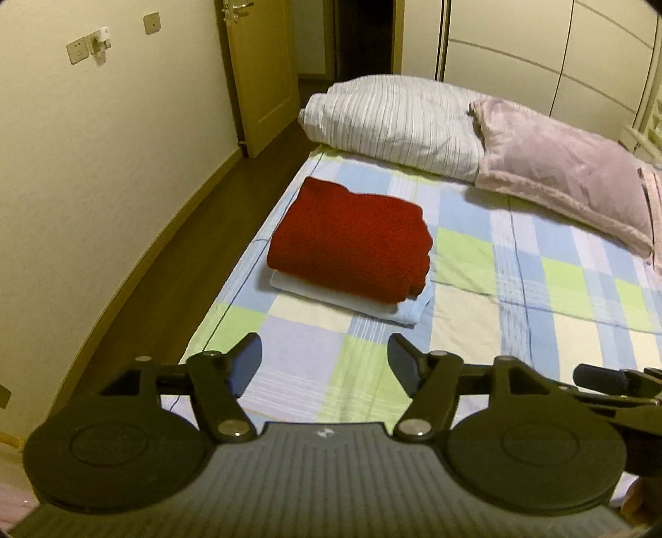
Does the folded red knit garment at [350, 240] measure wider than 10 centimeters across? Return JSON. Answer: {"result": true}
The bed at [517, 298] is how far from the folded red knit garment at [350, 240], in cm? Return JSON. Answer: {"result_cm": 39.0}
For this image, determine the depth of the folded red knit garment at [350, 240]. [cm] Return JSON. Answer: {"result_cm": 54.5}
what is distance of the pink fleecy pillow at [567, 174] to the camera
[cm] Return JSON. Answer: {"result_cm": 65.4}
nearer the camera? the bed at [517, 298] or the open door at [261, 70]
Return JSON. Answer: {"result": "bed"}
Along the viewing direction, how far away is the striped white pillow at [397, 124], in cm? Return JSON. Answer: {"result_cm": 80.2}
